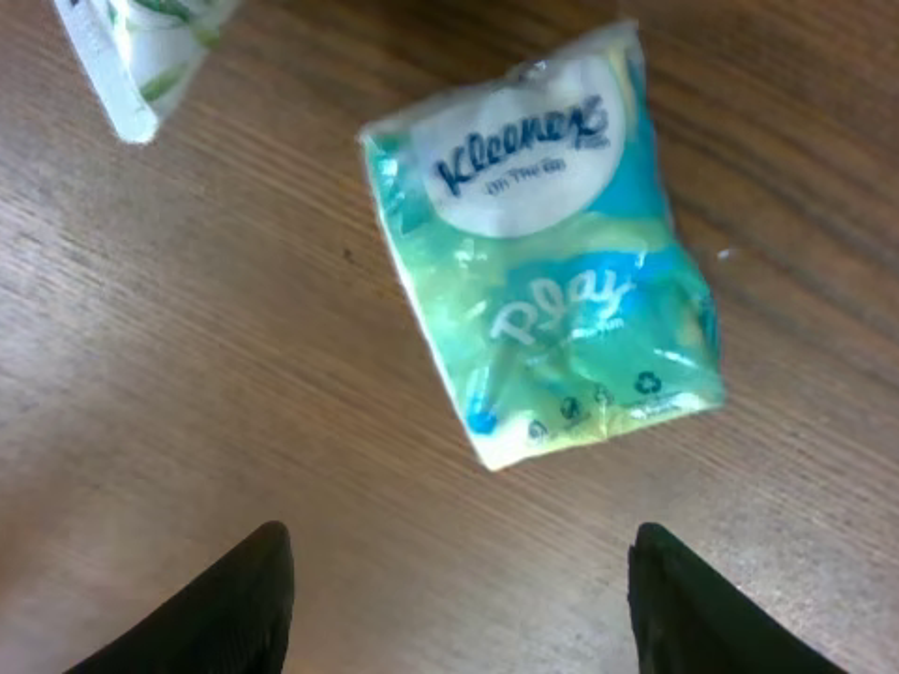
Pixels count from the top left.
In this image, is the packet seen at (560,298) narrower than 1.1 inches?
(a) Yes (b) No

(b)

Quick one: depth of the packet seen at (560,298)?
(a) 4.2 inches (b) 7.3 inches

(a)

